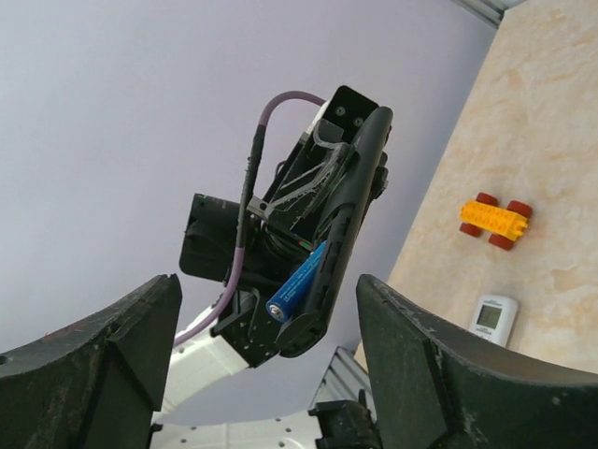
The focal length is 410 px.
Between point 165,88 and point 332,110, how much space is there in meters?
0.431

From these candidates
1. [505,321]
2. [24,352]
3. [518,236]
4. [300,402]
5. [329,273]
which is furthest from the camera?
[300,402]

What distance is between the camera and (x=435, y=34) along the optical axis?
79.4 centimetres

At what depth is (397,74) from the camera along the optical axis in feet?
2.560

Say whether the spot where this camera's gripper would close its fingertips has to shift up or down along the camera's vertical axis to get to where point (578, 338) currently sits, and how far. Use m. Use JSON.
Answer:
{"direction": "down", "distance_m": 0.091}

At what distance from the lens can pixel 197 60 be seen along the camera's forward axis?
67.6cm

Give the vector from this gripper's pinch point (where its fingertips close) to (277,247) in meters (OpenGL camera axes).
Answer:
(-0.005, 0.002, -0.189)

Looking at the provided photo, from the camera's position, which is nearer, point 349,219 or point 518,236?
point 349,219

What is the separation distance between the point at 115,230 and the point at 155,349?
61.7 centimetres

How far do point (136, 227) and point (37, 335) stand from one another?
24.5cm

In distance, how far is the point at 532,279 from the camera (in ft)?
1.596

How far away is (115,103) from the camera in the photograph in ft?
2.124

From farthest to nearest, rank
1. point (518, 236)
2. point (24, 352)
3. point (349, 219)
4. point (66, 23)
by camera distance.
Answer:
1. point (66, 23)
2. point (518, 236)
3. point (349, 219)
4. point (24, 352)

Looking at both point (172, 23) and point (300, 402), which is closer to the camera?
point (172, 23)

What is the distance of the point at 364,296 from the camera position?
5.28 inches

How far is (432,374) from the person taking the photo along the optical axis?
79mm

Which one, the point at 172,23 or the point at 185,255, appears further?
the point at 172,23

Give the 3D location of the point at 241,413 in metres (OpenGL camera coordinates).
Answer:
(-0.112, -0.365, -0.769)

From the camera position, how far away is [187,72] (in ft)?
2.209

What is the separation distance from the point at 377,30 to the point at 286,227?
630mm

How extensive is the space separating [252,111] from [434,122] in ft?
1.193

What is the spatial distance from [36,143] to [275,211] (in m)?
0.557

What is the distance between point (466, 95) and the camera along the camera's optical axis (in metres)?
0.826

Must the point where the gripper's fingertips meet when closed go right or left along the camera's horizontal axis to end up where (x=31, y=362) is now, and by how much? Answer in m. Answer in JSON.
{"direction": "left", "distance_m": 0.034}

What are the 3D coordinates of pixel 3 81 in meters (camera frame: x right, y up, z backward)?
(-0.461, 0.222, -0.599)

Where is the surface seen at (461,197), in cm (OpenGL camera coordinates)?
(25.9, 4.3, -66.5)

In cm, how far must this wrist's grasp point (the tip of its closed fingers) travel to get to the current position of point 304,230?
12.0
